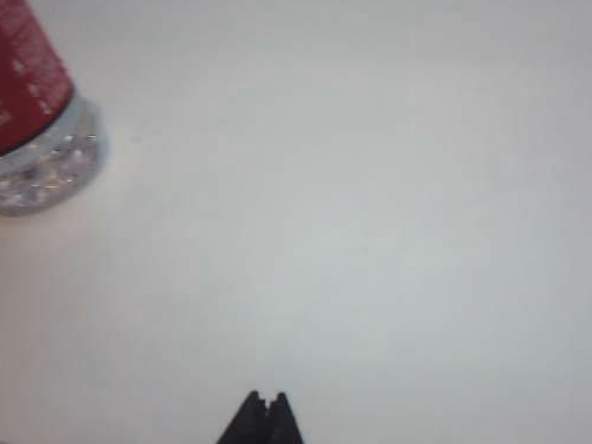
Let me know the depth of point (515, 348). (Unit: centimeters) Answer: 16.9
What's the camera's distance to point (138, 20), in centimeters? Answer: 35.2
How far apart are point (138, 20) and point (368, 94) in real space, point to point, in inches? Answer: 7.0
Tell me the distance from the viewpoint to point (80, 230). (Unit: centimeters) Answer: 23.7
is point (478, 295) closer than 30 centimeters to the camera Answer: Yes
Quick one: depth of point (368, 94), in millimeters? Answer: 263
